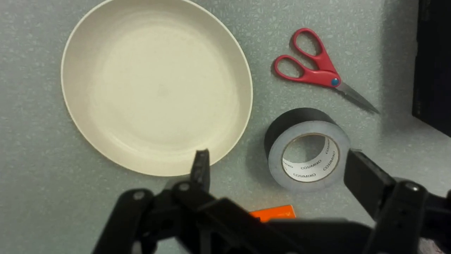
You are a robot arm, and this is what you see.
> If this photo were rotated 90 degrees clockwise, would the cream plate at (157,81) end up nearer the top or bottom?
Top.
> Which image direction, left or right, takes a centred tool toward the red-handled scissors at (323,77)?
Right.
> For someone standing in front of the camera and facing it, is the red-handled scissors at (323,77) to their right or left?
Left.
